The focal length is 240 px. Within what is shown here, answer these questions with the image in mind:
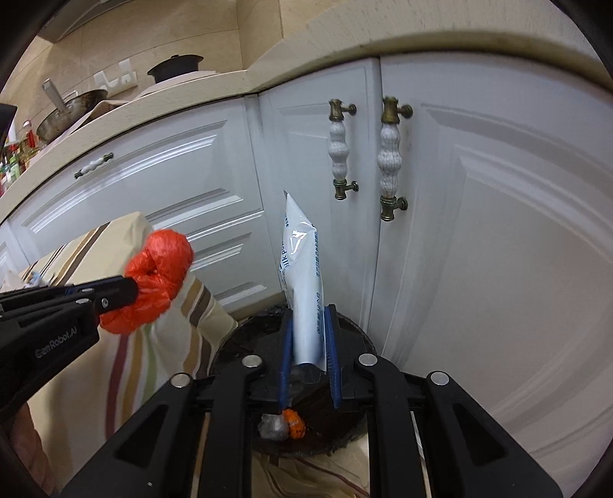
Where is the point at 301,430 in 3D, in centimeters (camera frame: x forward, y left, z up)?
(31.1, 1.3, -28.5)

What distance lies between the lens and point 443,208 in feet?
0.580

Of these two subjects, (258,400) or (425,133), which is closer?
(258,400)

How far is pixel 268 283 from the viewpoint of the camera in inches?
30.40

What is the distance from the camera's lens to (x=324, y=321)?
0.110 metres

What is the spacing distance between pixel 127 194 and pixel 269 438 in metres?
0.580

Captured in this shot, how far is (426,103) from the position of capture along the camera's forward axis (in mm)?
143

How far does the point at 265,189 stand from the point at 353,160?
1.260 feet

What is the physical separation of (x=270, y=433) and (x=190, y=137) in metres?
0.604

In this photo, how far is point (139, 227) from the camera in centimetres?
29.1

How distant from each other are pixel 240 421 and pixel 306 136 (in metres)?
0.373

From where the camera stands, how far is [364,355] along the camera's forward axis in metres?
0.077

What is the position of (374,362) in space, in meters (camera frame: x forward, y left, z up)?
(0.073, -0.023, -0.036)

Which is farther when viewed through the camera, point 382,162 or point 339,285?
point 339,285

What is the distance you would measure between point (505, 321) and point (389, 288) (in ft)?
0.541

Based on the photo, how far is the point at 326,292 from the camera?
1.668 ft

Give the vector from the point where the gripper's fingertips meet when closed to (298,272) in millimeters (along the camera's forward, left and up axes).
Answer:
(2, 7, 28)

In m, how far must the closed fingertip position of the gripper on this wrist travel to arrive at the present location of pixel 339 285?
0.312

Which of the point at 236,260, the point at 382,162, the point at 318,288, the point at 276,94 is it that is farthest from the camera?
the point at 236,260

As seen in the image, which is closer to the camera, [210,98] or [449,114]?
[449,114]

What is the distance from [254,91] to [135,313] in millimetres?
529

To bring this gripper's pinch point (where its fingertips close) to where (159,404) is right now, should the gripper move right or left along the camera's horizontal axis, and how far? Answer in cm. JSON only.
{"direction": "left", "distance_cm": 4.6}

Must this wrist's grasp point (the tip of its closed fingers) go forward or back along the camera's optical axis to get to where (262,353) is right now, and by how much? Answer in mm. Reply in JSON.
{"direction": "back", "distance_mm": 45}

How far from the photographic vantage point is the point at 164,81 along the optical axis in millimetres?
439

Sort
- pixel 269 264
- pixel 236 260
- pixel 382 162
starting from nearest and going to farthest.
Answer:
pixel 382 162, pixel 236 260, pixel 269 264

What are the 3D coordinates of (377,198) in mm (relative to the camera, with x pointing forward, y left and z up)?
(249, -76, 66)

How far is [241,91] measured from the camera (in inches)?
16.26
